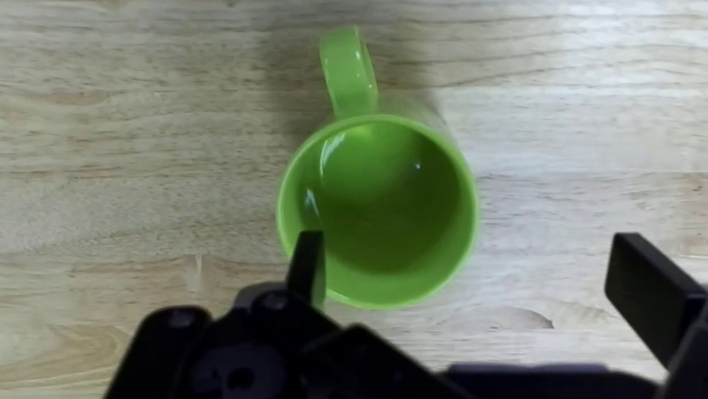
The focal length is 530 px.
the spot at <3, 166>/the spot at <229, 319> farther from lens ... spot at <3, 166>
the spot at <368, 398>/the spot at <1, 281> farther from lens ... spot at <1, 281>
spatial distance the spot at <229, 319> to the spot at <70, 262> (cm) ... 27
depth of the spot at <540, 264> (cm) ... 32
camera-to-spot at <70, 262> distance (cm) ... 35
